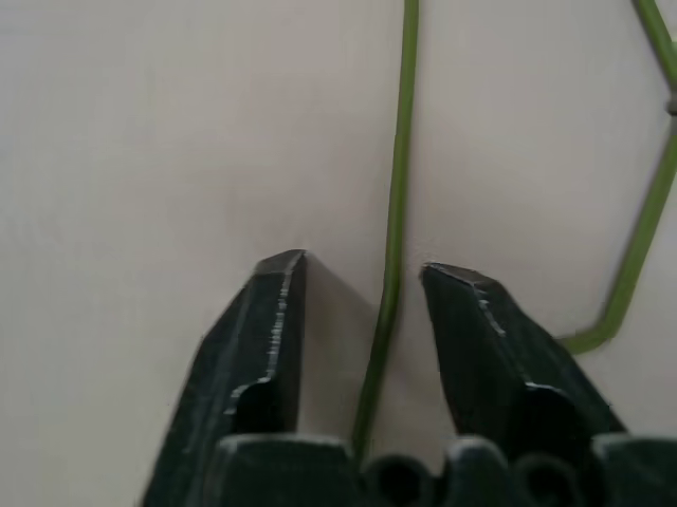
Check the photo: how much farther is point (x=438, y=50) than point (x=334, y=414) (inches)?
0.8 in behind.

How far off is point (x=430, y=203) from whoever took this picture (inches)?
Estimated at 4.3 in.

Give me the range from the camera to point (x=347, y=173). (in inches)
Its depth is about 4.3 in.

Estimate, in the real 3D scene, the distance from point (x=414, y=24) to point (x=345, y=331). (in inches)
Straight line: 3.4 in.

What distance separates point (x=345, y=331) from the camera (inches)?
Depth: 4.0 in.

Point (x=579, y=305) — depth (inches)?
Close to 4.1 in.

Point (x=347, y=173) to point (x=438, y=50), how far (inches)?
Around 1.8 in.

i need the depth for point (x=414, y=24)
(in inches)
Point (x=414, y=24) sits about 4.6 in away.

